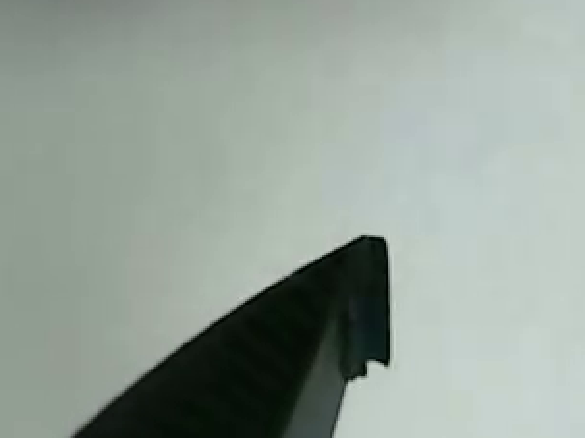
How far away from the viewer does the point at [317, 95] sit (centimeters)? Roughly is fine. 19cm.
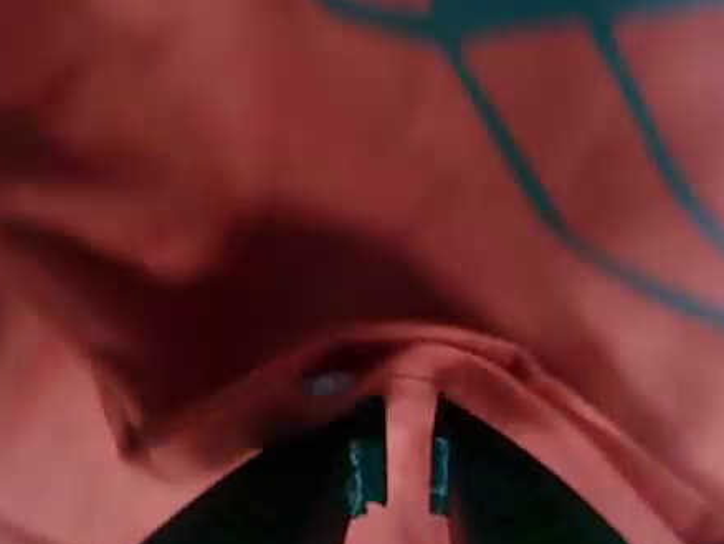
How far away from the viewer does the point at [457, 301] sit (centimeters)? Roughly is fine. 13cm.
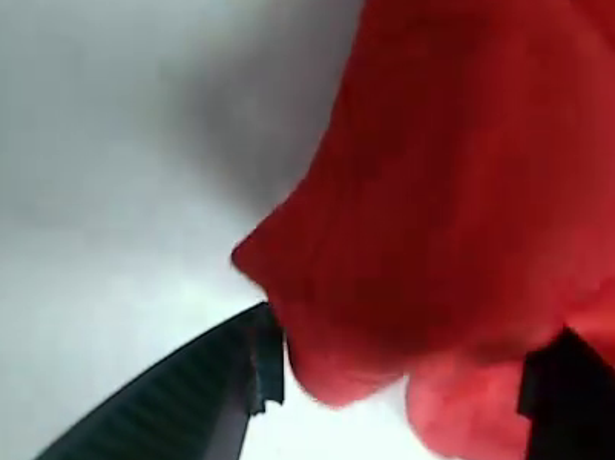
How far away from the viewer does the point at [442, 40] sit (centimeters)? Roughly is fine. 11cm.
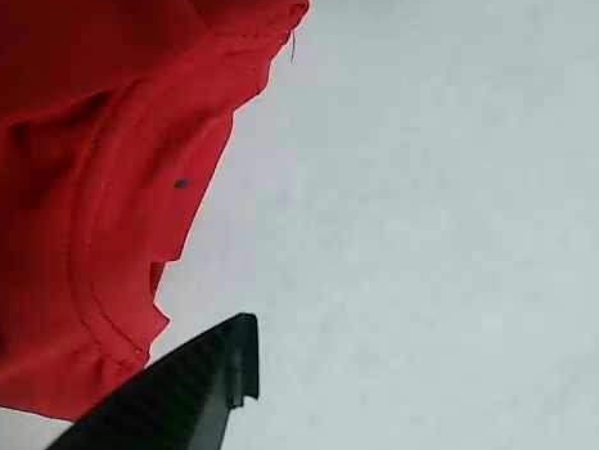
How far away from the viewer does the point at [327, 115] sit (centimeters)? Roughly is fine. 21cm.
